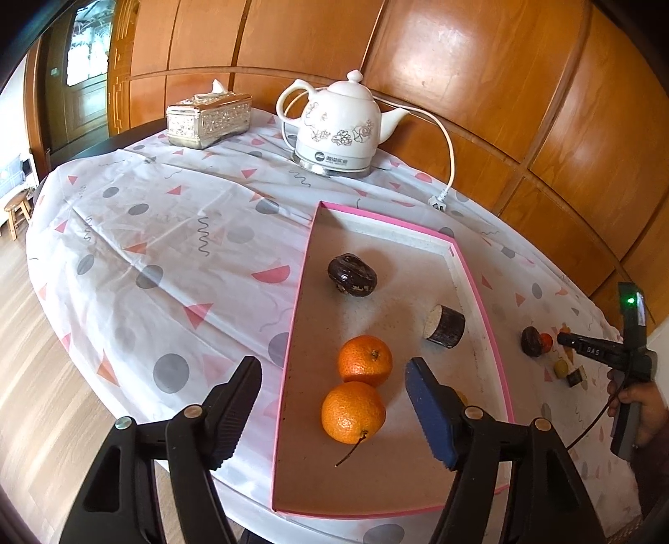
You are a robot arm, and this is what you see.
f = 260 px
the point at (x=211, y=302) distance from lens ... 7.9 inches
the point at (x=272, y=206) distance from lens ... 12.2 inches
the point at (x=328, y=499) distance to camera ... 4.9 inches
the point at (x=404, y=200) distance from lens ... 14.3 inches
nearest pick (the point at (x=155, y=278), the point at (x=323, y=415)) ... The point at (x=323, y=415)
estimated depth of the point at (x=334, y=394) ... 5.7 inches
